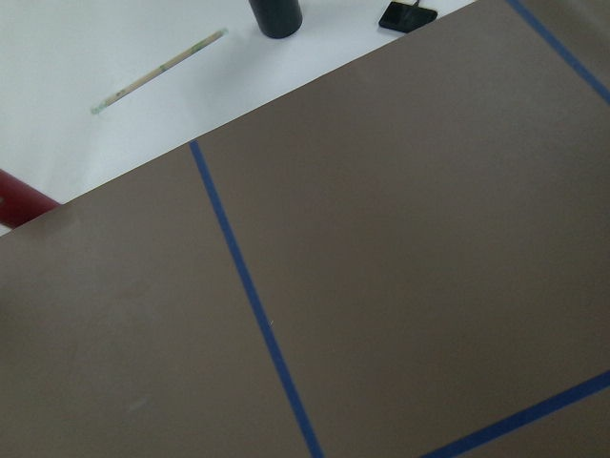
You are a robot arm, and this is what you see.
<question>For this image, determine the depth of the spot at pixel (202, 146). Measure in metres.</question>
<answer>about 0.510 m</answer>
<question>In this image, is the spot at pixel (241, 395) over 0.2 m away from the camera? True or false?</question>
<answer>true</answer>
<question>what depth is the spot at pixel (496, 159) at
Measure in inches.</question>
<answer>about 16.9 in</answer>
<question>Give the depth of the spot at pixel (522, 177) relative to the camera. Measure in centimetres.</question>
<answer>about 41.7 cm</answer>
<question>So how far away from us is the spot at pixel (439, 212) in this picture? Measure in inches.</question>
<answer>about 16.6 in</answer>
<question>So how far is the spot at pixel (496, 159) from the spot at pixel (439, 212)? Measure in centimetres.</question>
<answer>about 7.7 cm</answer>
